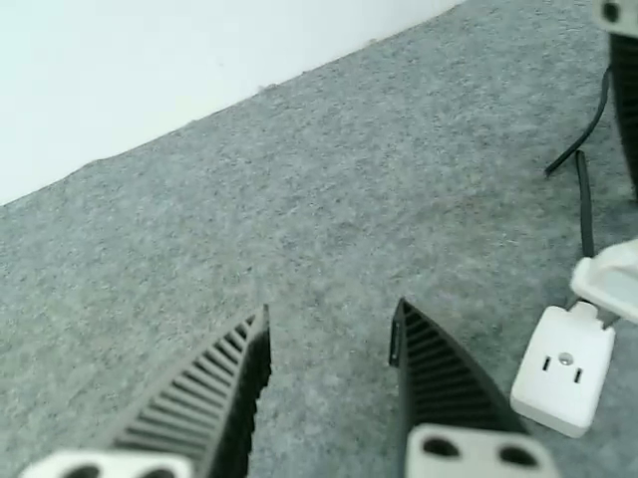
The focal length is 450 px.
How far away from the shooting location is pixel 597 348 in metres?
0.191

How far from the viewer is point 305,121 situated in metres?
0.402

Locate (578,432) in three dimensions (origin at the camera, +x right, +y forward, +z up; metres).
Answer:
(0.106, 0.182, -0.078)

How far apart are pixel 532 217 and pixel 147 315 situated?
249 mm

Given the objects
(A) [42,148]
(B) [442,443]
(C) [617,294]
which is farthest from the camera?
(A) [42,148]

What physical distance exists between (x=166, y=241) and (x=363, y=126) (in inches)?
7.20

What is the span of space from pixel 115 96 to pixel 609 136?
40.3 cm

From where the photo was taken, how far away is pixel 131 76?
0.411m

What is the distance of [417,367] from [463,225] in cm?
19.7

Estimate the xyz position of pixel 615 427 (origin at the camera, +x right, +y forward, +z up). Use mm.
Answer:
(125, 188, -79)

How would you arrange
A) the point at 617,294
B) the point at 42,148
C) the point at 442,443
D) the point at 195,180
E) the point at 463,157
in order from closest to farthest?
the point at 442,443
the point at 617,294
the point at 463,157
the point at 195,180
the point at 42,148

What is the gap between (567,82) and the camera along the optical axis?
34.7cm

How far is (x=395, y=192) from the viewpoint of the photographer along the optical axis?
1.030 ft

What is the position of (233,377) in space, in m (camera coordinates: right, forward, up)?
(-0.017, 0.093, -0.028)

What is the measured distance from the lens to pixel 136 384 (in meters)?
0.261

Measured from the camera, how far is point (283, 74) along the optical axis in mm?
458

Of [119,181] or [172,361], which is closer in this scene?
[172,361]

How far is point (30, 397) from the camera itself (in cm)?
27.4

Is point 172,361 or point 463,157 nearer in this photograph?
point 172,361

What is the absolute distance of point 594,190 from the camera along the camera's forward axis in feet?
0.893

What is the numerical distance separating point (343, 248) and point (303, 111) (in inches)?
7.01

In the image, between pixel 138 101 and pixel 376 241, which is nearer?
pixel 376 241

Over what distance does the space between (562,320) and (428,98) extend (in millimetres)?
236
